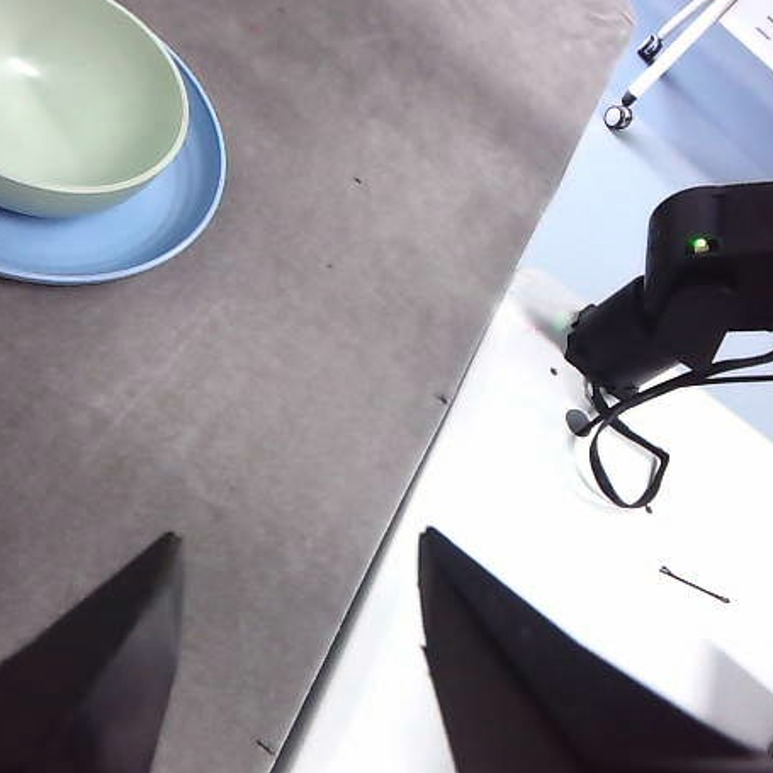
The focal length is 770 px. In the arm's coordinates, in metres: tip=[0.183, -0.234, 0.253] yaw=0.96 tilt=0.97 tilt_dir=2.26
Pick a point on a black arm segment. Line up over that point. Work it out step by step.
Black arm segment: at (699, 291)
Spot straight below the gripper: (91, 738)
Offset right in the picture ≈ 0.273 m
Offset up in the picture ≈ 0.214 m
Picture right, in the arm's axes = (cos(yaw), sin(yaw)) = (cos(0.96), sin(0.96)) = (0.574, 0.819)
Picture up, in the arm's axes = (-sin(yaw), cos(yaw)) = (-0.819, 0.574)
Move = offset right × picture right + offset up × picture up = 0.273 × (0.574, 0.819) + 0.214 × (-0.819, 0.574) = (-0.019, 0.346) m
Goal = tip + move = (0.183, -0.234) + (-0.019, 0.346) = (0.164, 0.112) m
Length of the move = √((-0.019)² + 0.346²) = 0.347 m
Lined up before moving (within 0.02 m)? 0.347 ≥ 0.02, so no
